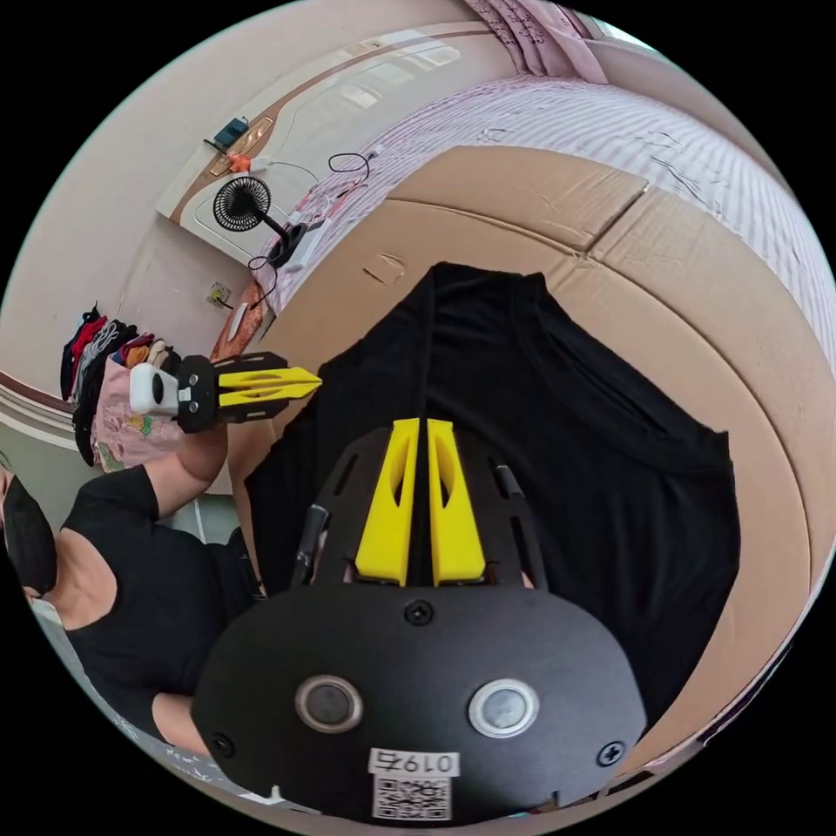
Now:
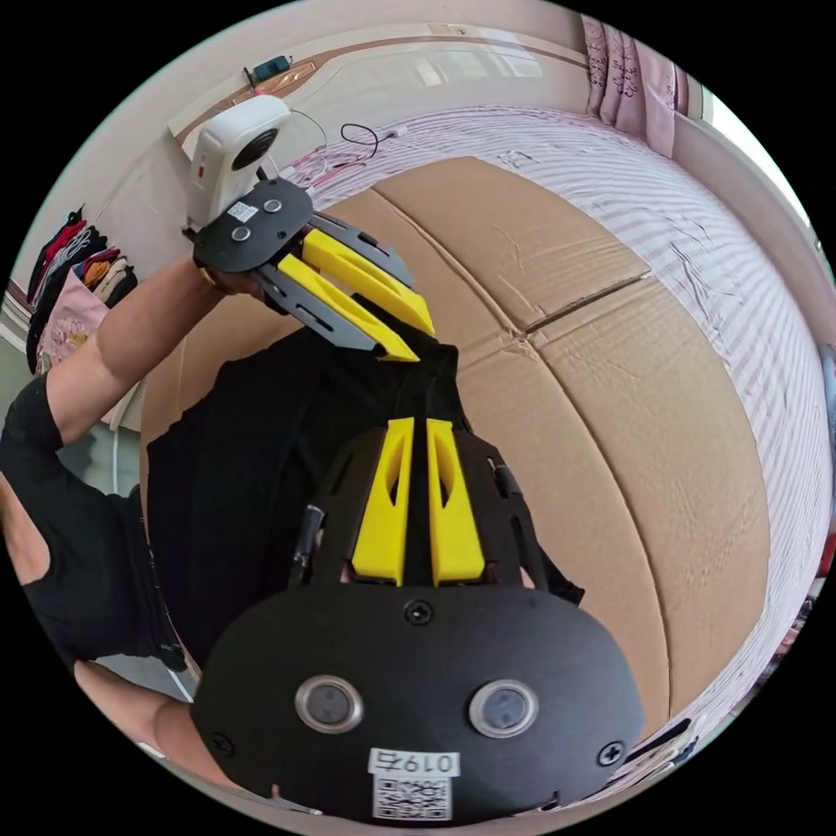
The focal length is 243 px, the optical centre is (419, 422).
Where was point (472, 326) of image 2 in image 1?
[545, 258]
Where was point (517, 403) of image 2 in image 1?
[607, 301]
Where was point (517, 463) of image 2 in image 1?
[630, 344]
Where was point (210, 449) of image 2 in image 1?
[327, 445]
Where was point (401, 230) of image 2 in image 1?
[439, 216]
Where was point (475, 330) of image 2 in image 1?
[548, 260]
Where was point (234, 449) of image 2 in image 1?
[358, 432]
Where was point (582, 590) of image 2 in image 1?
[725, 433]
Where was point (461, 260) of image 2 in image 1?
[506, 219]
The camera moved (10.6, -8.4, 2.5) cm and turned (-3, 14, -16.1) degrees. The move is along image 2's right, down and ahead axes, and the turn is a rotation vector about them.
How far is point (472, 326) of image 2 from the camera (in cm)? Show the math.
In image 1: (545, 258)
Lens distortion: too large to triangulate
Depth ≈ 30.1 cm
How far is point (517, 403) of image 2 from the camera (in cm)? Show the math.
In image 1: (607, 301)
Lens distortion: too large to triangulate
Depth ≈ 26.5 cm
